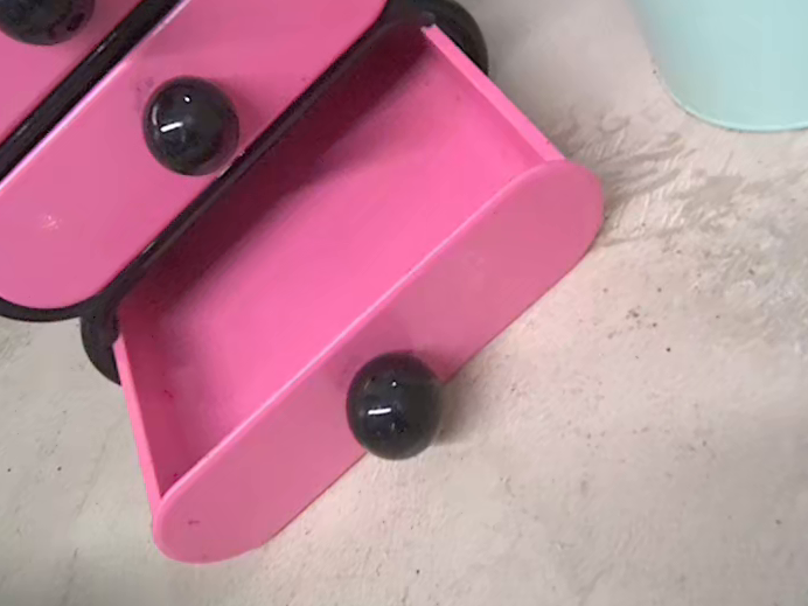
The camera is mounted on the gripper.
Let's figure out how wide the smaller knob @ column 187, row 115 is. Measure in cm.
2.9 centimeters
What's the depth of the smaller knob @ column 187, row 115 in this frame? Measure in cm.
25.4 centimeters
